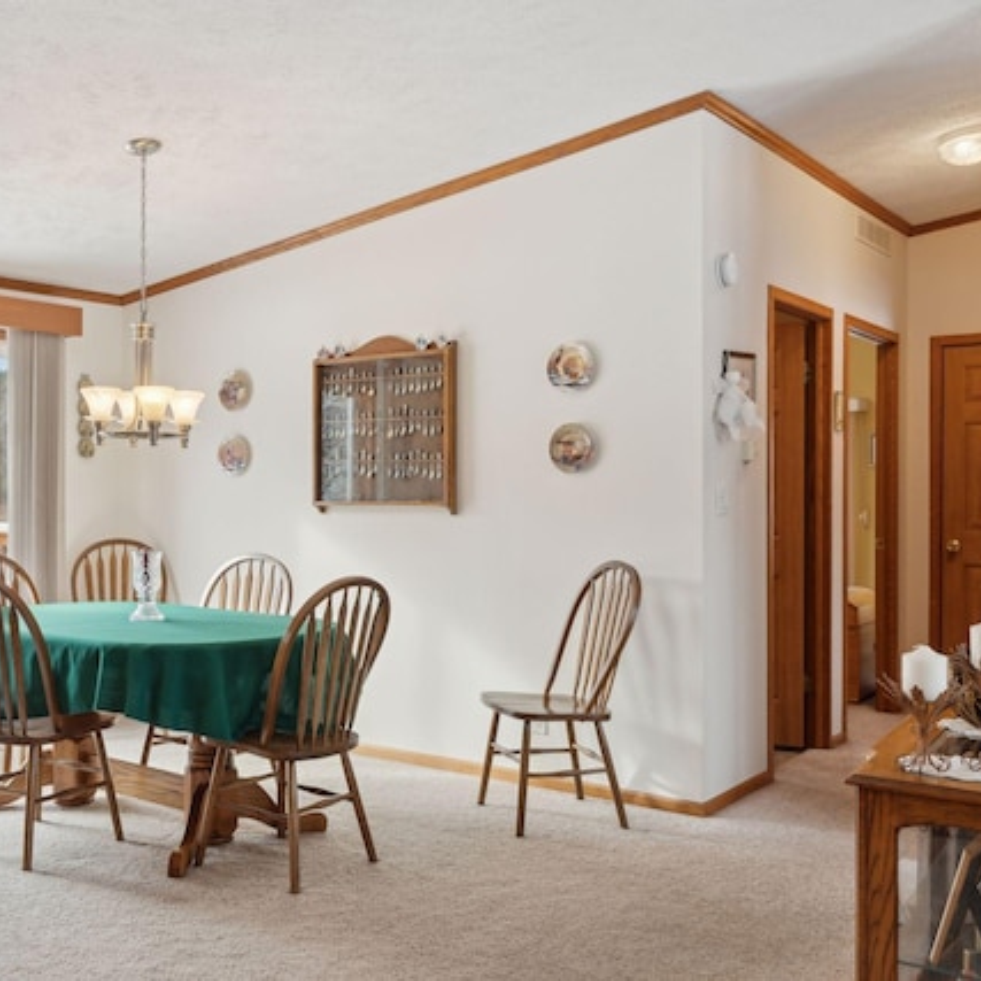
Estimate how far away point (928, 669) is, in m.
2.250
